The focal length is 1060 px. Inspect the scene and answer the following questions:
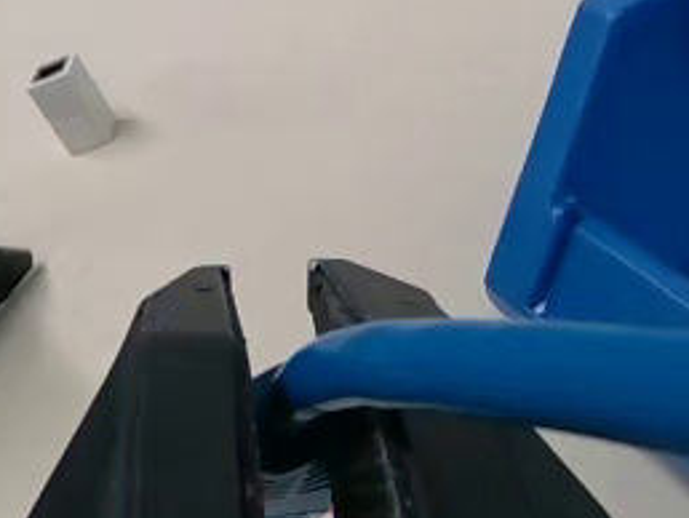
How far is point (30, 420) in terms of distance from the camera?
0.298 m

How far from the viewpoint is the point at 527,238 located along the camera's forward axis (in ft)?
0.652

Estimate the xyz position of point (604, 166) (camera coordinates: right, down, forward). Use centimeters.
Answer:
(4.4, -1.6, 19.3)

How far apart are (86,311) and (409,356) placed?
0.274 metres

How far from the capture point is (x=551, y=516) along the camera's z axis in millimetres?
69

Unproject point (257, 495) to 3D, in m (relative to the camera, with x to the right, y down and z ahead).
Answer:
(-0.005, 0.015, 0.066)

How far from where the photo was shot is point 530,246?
19.8 cm

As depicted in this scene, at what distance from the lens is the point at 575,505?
0.070 meters

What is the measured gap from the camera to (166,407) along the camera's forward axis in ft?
0.229

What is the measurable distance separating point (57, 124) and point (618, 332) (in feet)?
1.180

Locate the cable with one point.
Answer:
(607,377)

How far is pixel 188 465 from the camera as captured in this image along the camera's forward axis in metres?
0.066

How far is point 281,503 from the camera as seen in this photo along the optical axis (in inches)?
3.58
